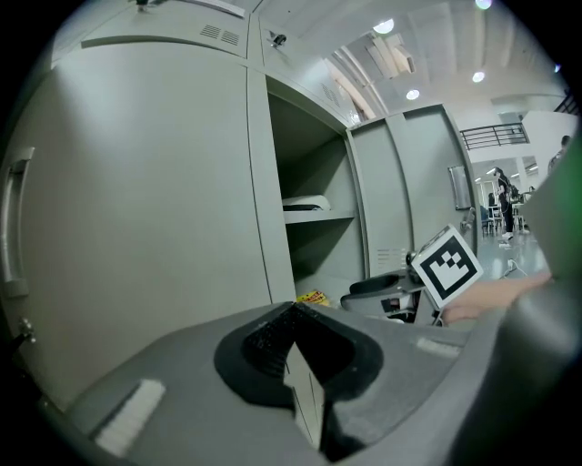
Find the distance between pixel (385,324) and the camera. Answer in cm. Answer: 6.1 cm
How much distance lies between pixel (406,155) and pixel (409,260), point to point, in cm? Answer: 22.4 cm
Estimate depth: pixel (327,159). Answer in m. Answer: 0.393 m
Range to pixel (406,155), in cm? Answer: 21.8 cm
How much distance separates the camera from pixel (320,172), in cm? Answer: 42.5 cm
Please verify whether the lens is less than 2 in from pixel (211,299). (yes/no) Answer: no
